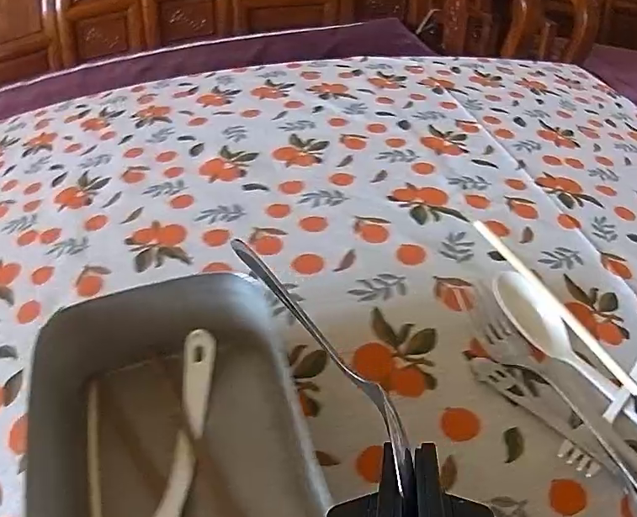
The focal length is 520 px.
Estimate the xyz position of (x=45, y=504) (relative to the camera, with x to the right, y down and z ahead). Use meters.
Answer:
(-0.120, 0.096, 0.178)

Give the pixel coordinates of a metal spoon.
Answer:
(319, 331)

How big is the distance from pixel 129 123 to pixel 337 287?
358 millimetres

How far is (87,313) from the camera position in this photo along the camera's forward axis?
250mm

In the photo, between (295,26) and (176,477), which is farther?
(295,26)

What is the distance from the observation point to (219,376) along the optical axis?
10.77 inches

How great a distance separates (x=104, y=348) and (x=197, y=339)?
0.05 m

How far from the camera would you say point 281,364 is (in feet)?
0.79

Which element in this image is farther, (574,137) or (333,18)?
(333,18)

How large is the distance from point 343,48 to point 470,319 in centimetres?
90.5

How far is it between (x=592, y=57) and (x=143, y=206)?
1.15 metres

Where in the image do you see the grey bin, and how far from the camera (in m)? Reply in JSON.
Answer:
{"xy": [276, 431], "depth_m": 0.248}

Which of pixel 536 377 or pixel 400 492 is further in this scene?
pixel 536 377

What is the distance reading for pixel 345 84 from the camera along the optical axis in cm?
60.5

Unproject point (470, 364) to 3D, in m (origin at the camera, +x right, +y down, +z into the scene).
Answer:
(0.085, 0.059, 0.278)

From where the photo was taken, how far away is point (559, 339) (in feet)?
0.94

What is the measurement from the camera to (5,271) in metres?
0.36

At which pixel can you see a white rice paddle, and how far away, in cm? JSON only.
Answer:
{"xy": [176, 499], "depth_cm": 20.7}

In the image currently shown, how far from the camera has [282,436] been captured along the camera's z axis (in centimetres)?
24.6

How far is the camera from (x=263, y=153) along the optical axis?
46.9 centimetres
